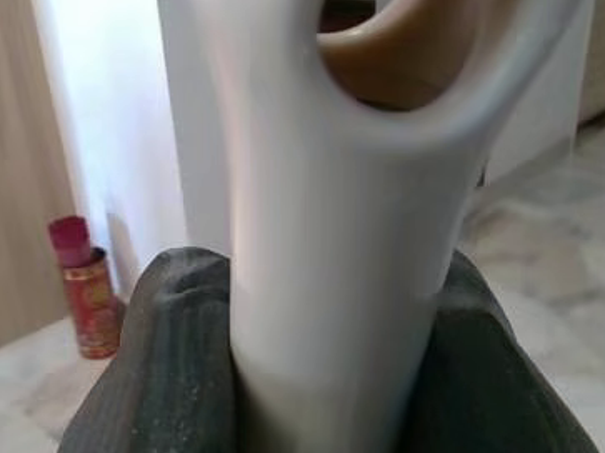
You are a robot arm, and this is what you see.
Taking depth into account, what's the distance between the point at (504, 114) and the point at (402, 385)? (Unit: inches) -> 1.1 inches
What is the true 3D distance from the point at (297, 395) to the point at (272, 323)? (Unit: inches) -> 0.3 inches
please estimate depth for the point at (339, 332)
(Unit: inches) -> 2.5 inches
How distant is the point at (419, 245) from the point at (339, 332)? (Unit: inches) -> 0.4 inches
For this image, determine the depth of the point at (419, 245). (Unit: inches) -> 2.4 inches
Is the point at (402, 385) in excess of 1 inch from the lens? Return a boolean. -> True
